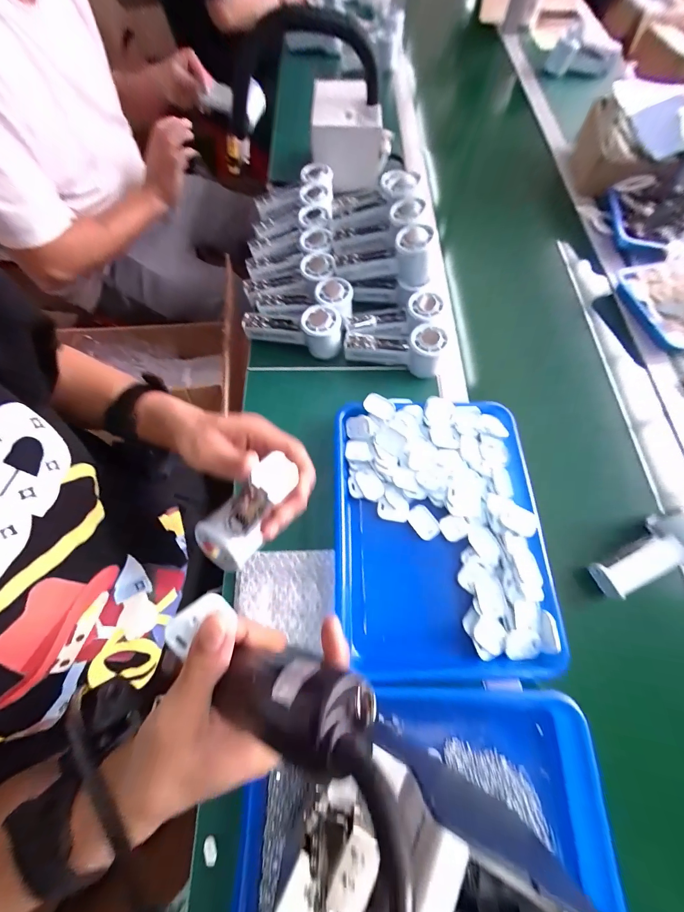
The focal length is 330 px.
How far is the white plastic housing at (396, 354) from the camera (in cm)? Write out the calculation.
Edges: (345, 335), (442, 358)
Physical span ≈ 14.9 cm
Span in the image = sqrt((442 - 345)^2 + (358 - 335)^2) = 100 px
Depth = focal length * physical span / span in the image = 330 * 14.9 / 100 = 49.2 cm
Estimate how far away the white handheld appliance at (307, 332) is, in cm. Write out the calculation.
Edges: (243, 330), (342, 330)
Physical span ≈ 15.3 cm
Span in the image = 342 - 243 = 99 px
Depth = focal length * physical span / span in the image = 330 * 15.3 / 99 = 51.0 cm
